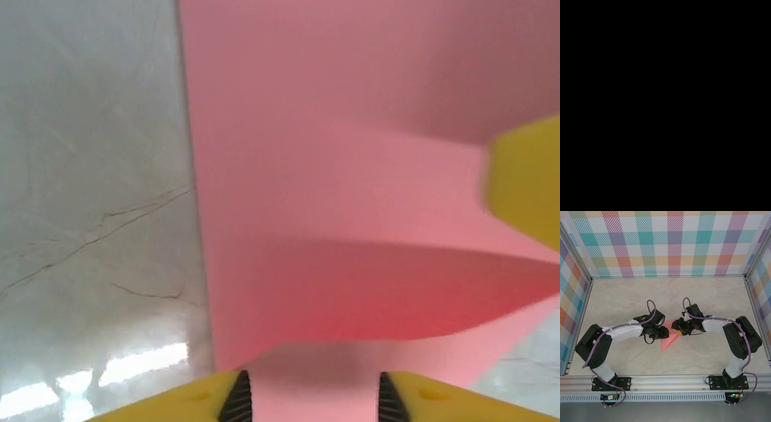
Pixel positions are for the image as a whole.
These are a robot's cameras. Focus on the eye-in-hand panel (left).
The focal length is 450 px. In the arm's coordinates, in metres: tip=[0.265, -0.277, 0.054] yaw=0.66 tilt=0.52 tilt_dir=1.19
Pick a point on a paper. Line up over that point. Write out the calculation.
Paper: pixel (385, 88)
Spot straight below the gripper: (252, 326)
Offset right in the image ≈ 0.041 m
Offset up in the image ≈ 0.066 m
Image right, in the arm's axes = (cos(yaw), sin(yaw)) = (cos(0.66), sin(0.66)) = (0.790, 0.613)
Image up, in the arm's axes = (-sin(yaw), cos(yaw)) = (-0.613, 0.790)
Move = offset right · image right + offset up · image up = 0.041 · (0.790, 0.613) + 0.066 · (-0.613, 0.790) = (-0.008, 0.077) m
New position = tip + move = (0.265, -0.277) + (-0.008, 0.077) = (0.257, -0.200) m
Length of the move = √((-0.008)² + 0.077²) = 0.077 m
Lined up to begin with (within 0.02 m)? 0.077 ≥ 0.02, so no
